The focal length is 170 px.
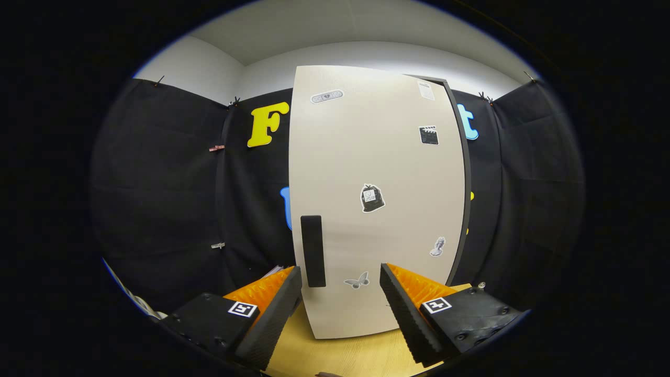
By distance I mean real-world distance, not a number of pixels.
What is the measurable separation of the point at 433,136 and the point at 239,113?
3.638 ft

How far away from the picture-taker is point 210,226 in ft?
2.483

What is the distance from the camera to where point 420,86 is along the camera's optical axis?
26.3cm

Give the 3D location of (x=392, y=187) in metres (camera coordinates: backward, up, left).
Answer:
(-0.265, 0.014, -0.085)

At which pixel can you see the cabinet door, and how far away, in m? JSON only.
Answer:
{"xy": [377, 199], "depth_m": 0.263}

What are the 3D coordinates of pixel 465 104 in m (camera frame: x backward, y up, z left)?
(-0.681, 0.636, -0.766)

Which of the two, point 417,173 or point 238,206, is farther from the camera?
point 238,206

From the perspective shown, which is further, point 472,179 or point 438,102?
point 472,179

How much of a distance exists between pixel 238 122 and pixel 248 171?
0.396 meters

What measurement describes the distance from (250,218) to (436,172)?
90.2 cm

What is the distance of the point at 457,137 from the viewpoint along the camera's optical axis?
0.272 metres

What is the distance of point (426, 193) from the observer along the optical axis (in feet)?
0.890

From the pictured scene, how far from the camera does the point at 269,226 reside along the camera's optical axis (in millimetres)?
850

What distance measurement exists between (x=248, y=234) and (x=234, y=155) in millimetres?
537

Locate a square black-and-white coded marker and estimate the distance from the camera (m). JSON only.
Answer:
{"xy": [243, 308], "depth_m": 0.061}

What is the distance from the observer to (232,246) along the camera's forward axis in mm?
839

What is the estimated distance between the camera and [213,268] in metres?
0.703

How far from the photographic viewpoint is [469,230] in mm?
768
